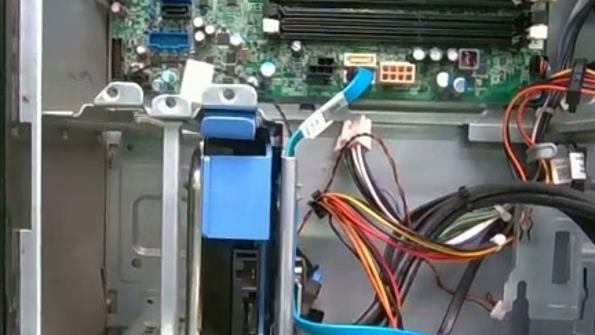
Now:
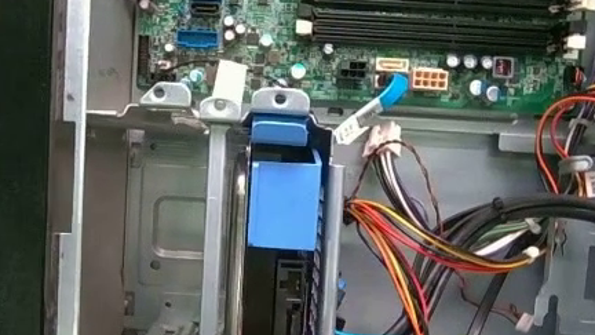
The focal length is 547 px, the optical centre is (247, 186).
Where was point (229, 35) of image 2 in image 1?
[199, 35]
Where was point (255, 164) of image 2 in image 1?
[206, 158]
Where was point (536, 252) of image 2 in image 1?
[503, 240]
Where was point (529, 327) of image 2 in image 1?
[504, 314]
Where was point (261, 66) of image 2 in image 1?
[232, 65]
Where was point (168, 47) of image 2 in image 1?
[140, 49]
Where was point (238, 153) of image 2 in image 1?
[195, 149]
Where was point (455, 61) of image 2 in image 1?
[421, 54]
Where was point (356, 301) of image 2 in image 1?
[333, 293]
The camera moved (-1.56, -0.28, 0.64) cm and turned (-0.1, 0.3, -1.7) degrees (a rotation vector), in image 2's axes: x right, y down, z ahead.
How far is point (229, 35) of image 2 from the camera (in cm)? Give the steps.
Same point in image 1: (199, 35)
Lens distortion: small
With the camera's turn undone = (199, 35) rotated by (0.1, -0.3, 1.7) degrees = (201, 33)
Parallax in x = 201 - 229 = -28 px
Pixels from centre = 201 - 247 = -46 px
Depth = (focal length · move right - pixels from centre · move ahead) / parallax = (547 · (-1.56) - (-46) · 0.64) / (-28) = (-853.32 - (-29.44)) / (-28) = -823.88 / (-28) = 29.4 cm
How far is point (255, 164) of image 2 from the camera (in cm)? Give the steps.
Same point in image 1: (206, 158)
Lens distortion: small
With the camera's turn undone = (206, 158) rotated by (0.1, -0.3, 1.7) degrees = (204, 156)
Parallax in x = 204 - 255 = -51 px
Pixels from centre = 204 - 247 = -43 px
Depth = (focal length · move right - pixels from centre · move ahead) / parallax = (547 · (-1.56) - (-43) · 0.64) / (-51) = (-853.32 - (-27.52)) / (-51) = -825.8 / (-51) = 16.2 cm
